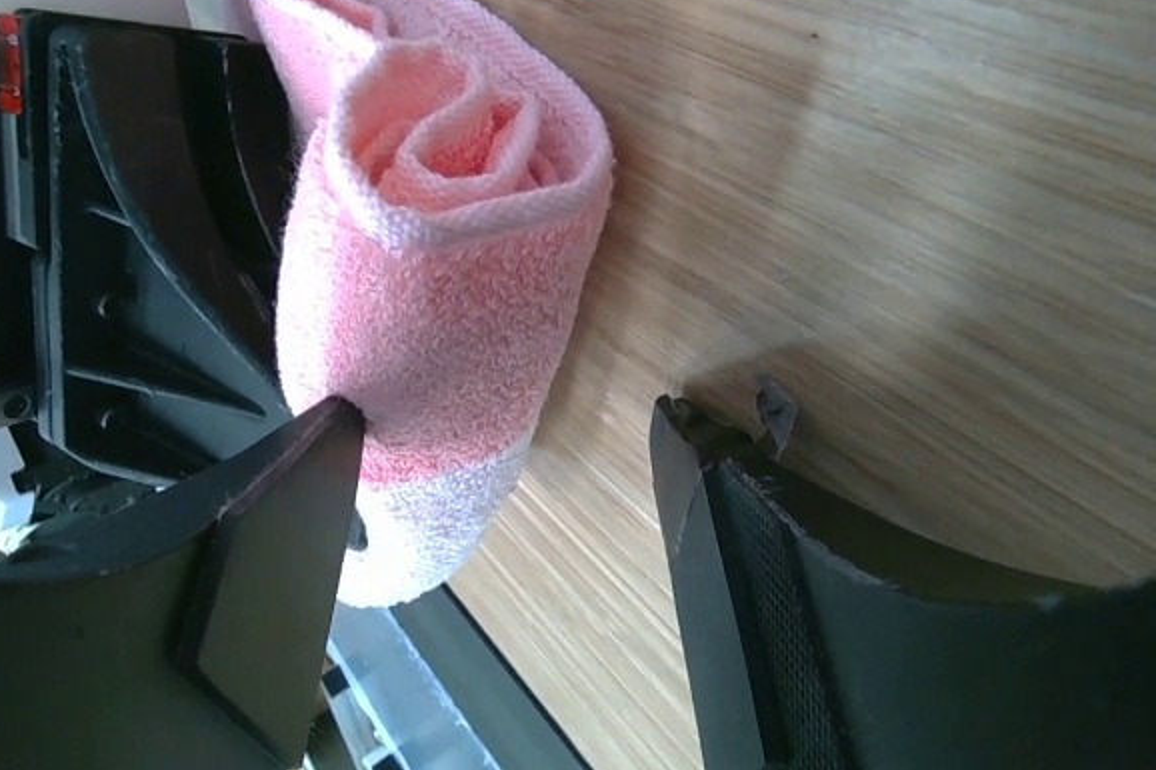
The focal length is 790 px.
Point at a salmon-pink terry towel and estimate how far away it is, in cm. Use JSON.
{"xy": [451, 201], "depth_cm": 11.9}
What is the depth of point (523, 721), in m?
0.334
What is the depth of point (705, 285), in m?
0.128
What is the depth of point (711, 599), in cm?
10.8
